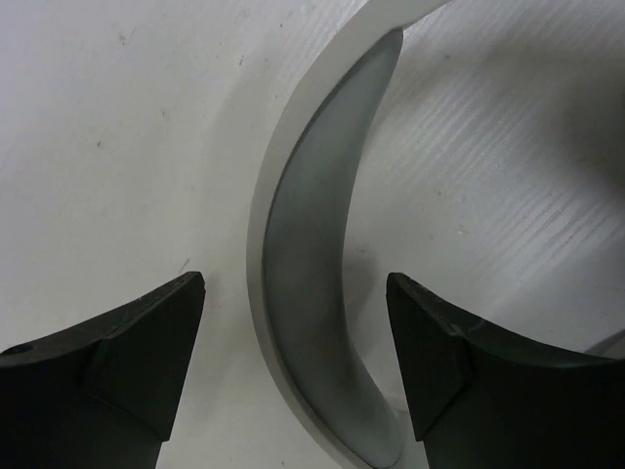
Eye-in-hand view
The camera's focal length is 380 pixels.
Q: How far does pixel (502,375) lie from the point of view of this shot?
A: 0.062 m
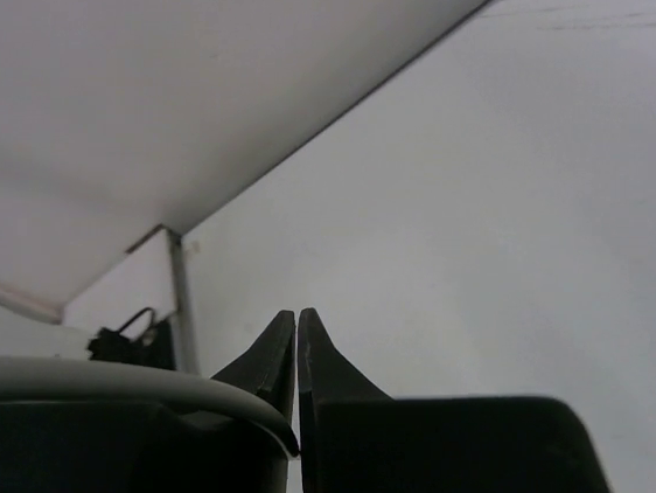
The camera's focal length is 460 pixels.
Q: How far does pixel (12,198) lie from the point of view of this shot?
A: 0.698 m
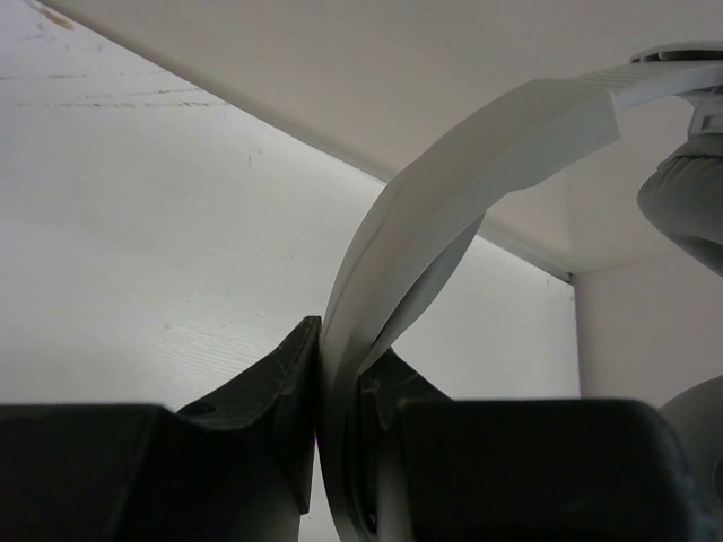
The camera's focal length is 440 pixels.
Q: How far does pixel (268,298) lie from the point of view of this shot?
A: 0.542 m
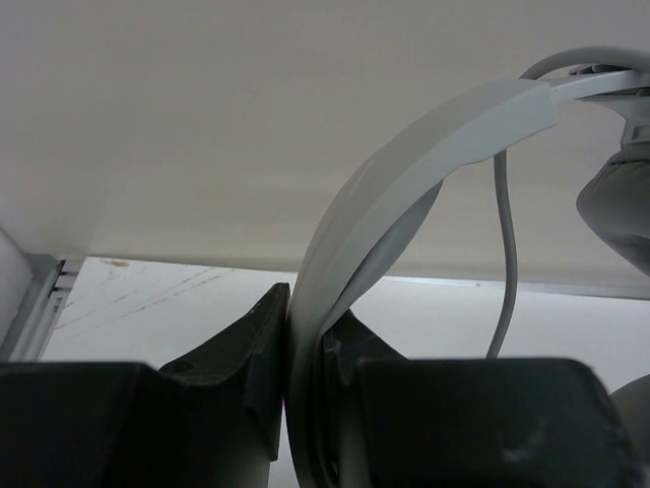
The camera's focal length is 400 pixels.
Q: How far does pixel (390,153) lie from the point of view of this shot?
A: 0.098 m
